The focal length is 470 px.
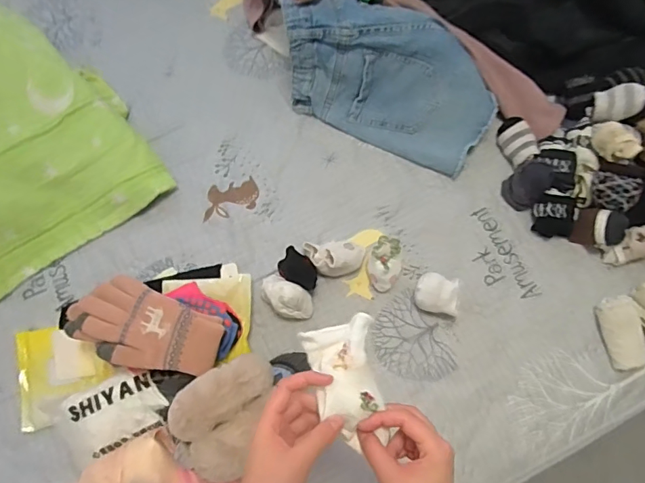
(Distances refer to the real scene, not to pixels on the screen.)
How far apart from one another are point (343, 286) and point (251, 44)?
499 mm

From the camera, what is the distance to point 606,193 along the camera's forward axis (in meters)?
0.716

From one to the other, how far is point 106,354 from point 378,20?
0.620 m

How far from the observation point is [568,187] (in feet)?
2.579

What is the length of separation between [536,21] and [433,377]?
63.8 centimetres

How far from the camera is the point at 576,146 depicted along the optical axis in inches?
30.78

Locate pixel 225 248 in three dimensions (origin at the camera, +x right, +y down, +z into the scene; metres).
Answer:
(-0.155, 0.013, 0.791)

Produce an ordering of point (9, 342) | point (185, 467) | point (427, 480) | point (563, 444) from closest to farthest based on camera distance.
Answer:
point (427, 480) → point (185, 467) → point (563, 444) → point (9, 342)

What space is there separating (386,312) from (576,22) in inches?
24.47

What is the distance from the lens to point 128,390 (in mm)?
665

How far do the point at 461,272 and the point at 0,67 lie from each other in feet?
2.536

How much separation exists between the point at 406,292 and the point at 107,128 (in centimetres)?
53.7

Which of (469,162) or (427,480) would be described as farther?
(469,162)

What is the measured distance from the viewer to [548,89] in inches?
33.77

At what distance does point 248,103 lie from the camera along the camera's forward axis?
88.1 centimetres

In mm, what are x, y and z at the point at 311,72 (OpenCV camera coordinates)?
(-14, -284, 812)

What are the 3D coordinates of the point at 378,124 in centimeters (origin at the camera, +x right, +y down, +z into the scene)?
(10.1, -20.4, 83.1)

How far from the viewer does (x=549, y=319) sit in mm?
732

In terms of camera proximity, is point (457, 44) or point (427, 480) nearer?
point (427, 480)

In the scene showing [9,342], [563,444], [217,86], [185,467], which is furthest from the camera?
[217,86]

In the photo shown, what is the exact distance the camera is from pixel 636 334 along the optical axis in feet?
2.246

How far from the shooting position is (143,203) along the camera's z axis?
80.6 centimetres

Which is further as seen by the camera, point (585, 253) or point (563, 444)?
point (585, 253)
